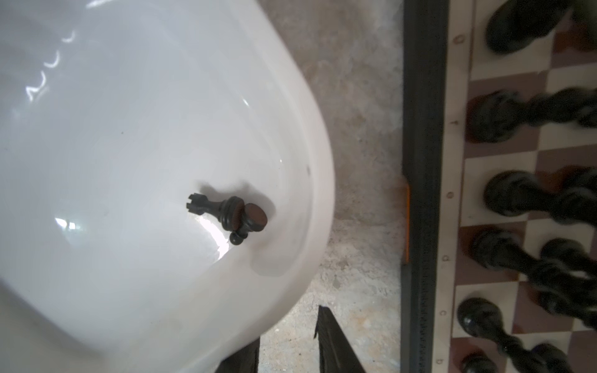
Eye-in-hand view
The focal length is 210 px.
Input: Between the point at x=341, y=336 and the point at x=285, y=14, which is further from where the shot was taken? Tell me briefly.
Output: the point at x=285, y=14
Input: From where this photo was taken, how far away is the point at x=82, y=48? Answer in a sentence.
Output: The camera is 0.103 m from the point at x=82, y=48.
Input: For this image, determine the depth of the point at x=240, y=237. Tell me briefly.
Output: Close to 0.117 m.
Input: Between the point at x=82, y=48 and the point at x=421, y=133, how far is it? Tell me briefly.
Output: 0.168 m or so.
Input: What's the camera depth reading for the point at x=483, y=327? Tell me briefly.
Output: Around 0.104 m.
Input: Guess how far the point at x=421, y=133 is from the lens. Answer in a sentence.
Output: Its depth is about 0.097 m.
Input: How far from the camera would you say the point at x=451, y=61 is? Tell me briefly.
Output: About 0.088 m from the camera.
